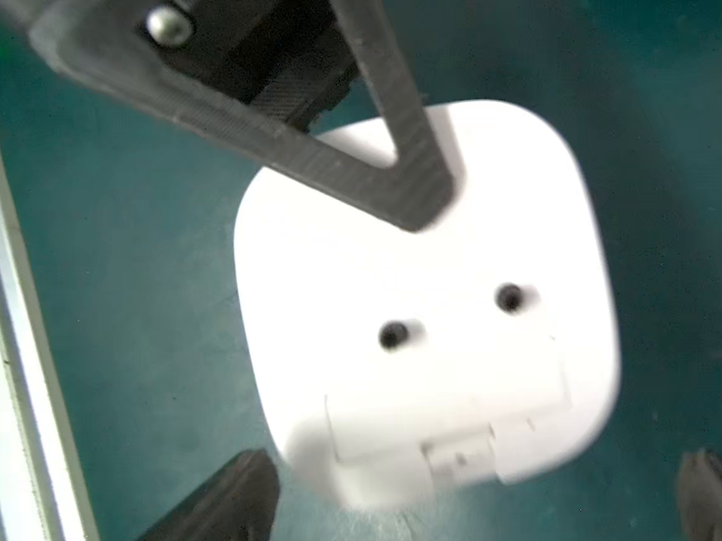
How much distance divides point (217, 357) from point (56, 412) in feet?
0.299

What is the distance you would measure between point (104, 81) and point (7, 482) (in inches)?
10.11

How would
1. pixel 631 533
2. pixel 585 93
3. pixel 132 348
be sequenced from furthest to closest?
pixel 132 348 → pixel 585 93 → pixel 631 533

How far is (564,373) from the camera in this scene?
9.6 cm

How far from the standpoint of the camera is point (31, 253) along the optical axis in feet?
0.964

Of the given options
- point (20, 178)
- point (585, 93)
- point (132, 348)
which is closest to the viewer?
point (585, 93)

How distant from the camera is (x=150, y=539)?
8.0cm

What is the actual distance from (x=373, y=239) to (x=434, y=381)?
0.117 feet

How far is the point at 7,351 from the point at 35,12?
245 millimetres

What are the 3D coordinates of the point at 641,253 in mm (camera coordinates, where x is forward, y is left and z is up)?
(180, -135, 7)

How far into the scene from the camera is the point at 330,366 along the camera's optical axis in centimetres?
11.1

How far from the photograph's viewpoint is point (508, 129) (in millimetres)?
97

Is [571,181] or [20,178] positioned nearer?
[571,181]

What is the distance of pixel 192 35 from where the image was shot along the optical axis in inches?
3.85

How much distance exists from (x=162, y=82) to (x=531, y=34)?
189 millimetres

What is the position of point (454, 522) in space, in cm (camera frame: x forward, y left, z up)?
(20.1, -4.5, -10.9)

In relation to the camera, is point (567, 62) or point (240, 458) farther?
point (567, 62)

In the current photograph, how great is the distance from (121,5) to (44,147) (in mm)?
250

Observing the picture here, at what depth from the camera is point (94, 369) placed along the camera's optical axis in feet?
0.889

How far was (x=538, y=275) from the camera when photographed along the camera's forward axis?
96 millimetres

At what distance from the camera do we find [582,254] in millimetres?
94

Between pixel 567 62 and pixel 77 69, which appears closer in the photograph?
pixel 77 69

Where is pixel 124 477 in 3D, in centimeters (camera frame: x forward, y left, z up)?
(25.8, 11.4, -9.6)
